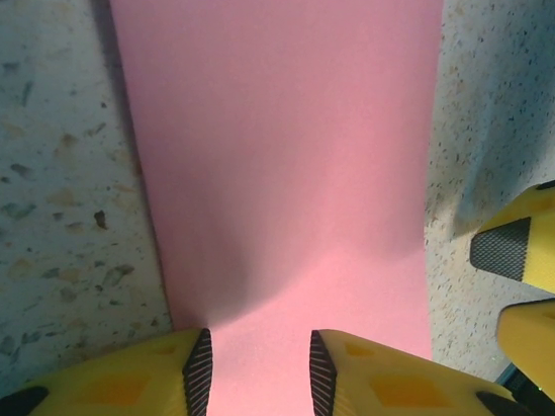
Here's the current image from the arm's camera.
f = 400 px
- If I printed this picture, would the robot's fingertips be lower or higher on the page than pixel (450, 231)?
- Lower.
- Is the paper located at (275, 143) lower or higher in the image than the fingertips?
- Higher.
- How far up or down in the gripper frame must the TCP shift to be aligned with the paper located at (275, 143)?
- 4.5 centimeters up.
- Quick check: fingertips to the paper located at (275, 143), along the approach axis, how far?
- 1.8 centimeters.
